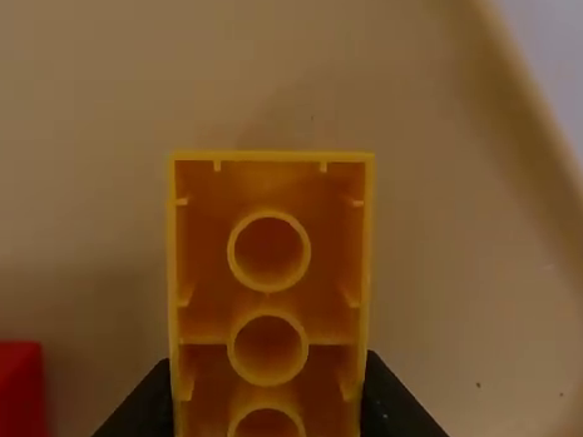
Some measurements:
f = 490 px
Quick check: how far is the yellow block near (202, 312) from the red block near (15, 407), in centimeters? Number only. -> 3.9
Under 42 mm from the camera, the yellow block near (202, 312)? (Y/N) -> N
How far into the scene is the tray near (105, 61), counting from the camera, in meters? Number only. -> 0.093
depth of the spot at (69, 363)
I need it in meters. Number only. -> 0.101
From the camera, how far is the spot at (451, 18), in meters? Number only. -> 0.098
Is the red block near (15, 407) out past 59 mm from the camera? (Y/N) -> Y
